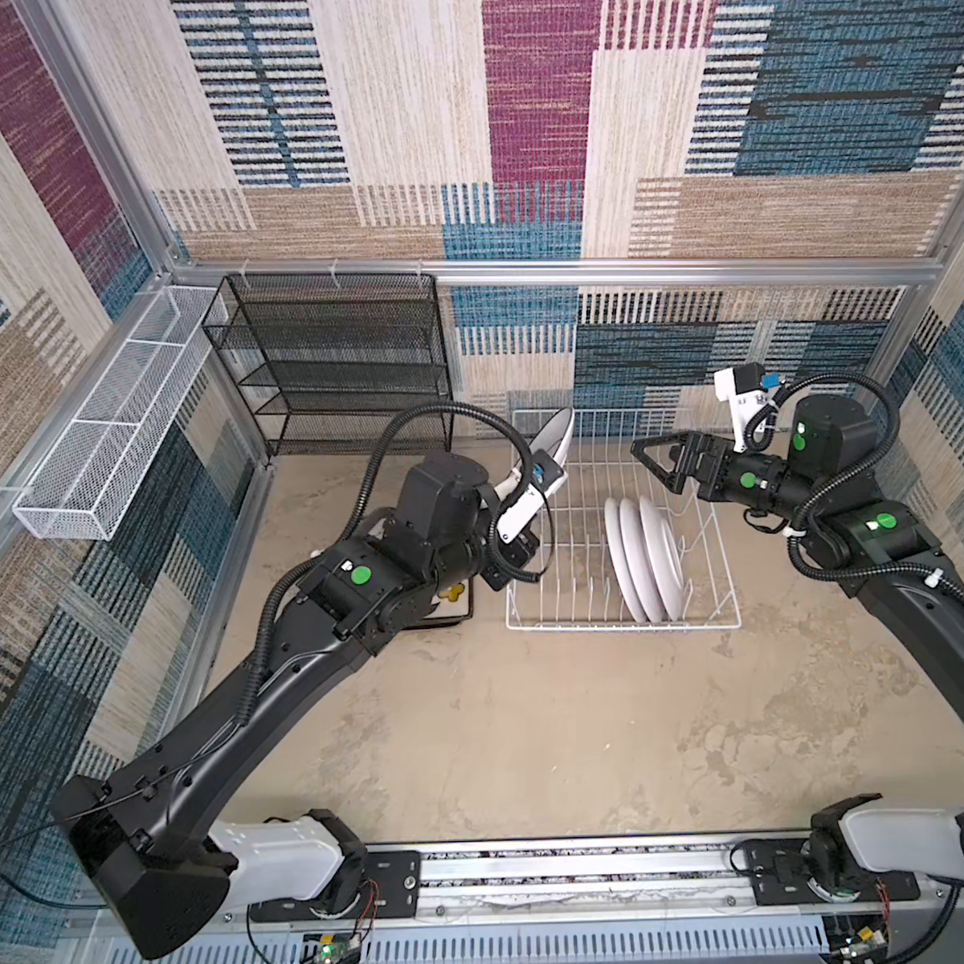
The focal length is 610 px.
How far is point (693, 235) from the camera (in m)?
0.942
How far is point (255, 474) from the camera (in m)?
1.248
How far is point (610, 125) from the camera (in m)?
0.809
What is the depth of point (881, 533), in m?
0.516
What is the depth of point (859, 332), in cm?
108.4
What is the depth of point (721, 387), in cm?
64.3
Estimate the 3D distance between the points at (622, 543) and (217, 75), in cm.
78.8
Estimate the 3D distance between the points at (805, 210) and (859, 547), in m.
0.635
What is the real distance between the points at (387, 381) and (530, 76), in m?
0.567
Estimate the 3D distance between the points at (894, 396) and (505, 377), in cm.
71.1
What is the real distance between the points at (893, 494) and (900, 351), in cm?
25.7
